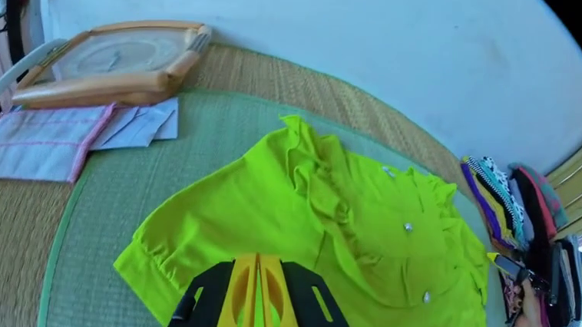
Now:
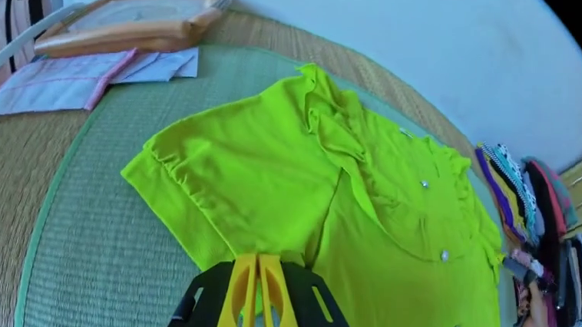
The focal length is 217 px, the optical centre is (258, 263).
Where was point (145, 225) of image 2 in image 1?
[142, 316]
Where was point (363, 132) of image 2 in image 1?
[346, 184]
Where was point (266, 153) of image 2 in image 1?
[249, 230]
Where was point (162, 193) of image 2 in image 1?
[153, 288]
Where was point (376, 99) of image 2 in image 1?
[359, 135]
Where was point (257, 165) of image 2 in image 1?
[241, 245]
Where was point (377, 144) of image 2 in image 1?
[360, 194]
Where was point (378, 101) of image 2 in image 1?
[361, 137]
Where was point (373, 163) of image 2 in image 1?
[356, 218]
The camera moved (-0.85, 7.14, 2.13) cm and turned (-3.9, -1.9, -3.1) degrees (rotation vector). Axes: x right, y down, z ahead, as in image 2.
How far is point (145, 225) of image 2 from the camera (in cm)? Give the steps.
Same point in image 1: (142, 316)
Lens distortion: too large to triangulate
Estimated depth ≈ 19.0 cm
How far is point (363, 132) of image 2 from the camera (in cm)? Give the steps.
Same point in image 1: (346, 184)
Lens distortion: too large to triangulate
Estimated depth ≈ 30.2 cm
